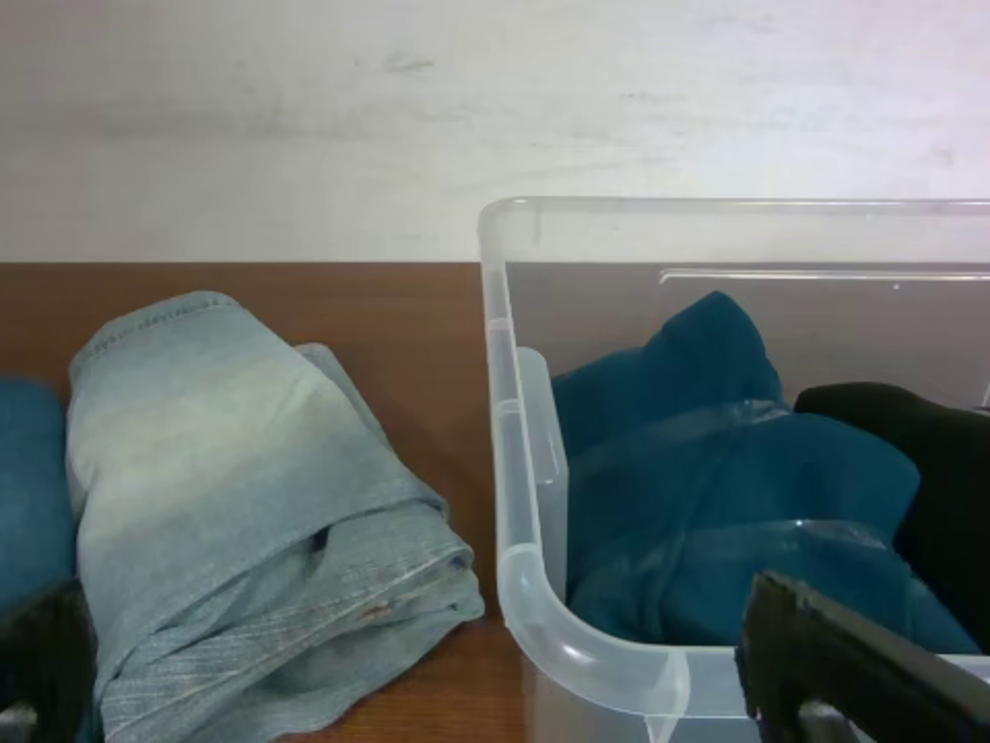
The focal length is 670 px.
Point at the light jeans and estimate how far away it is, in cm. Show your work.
Location: (277, 558)
Edges: (79, 538), (428, 488)
Span in pixels = √((428 − 79)² + (538 − 488)²) = 353 px
True span ≈ 14.9 cm
Distance = focal length × true span / span in pixels = 670 × 14.9 / 353 = 28.3 cm
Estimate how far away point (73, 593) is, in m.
0.092
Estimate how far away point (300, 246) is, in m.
0.622
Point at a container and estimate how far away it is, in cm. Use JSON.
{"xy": [912, 296], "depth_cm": 35.6}
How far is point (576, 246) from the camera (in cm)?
35.1
